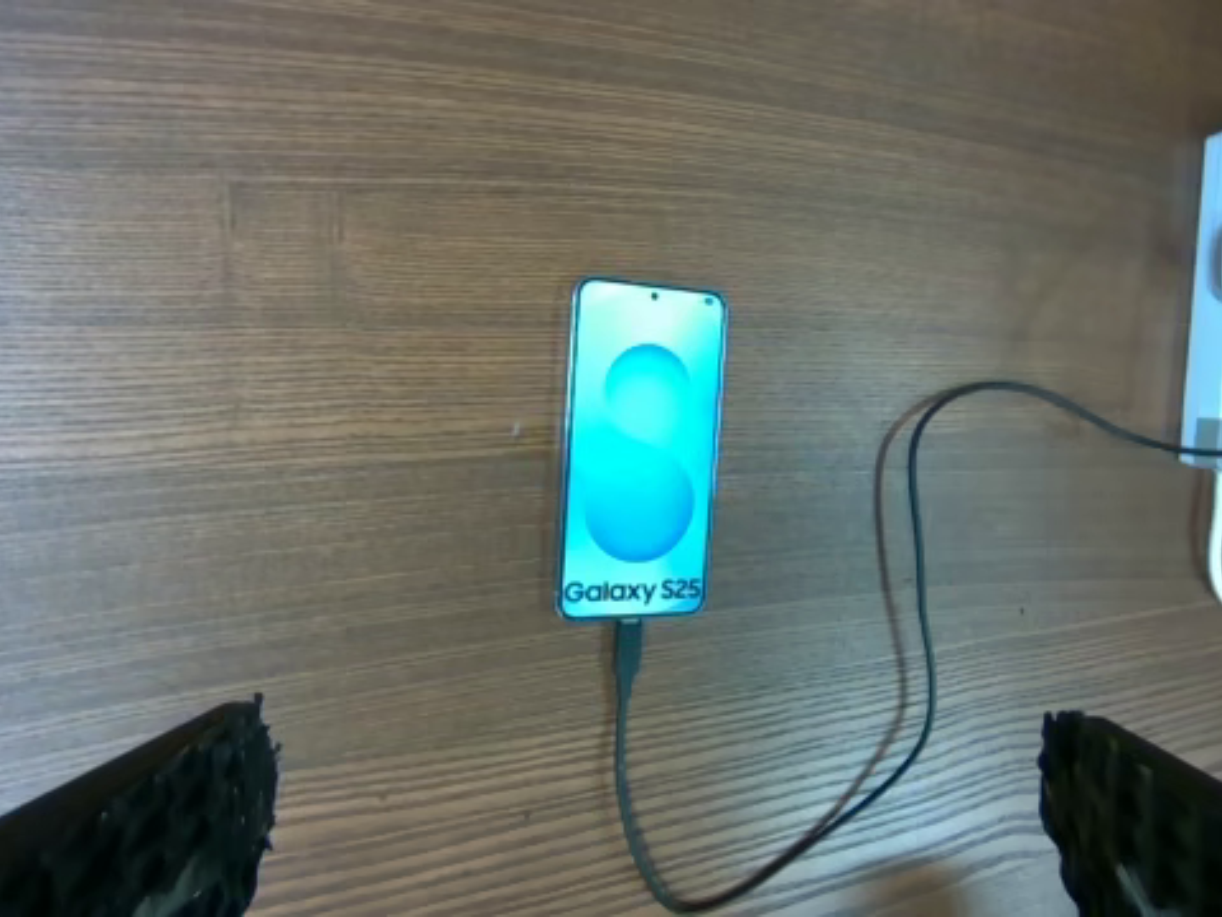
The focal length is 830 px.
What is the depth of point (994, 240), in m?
0.440
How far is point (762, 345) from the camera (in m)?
0.388
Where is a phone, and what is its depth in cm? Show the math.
Pixel: (647, 329)
Edges: (630, 616), (651, 286)
Size in the image = √((651 - 630)² + (616 - 286)²) = 331 px
Actual size ≈ 14.4 cm
Distance = focal length × actual size / size in the image = 830 × 14.4 / 331 = 36.1 cm
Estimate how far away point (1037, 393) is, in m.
0.465
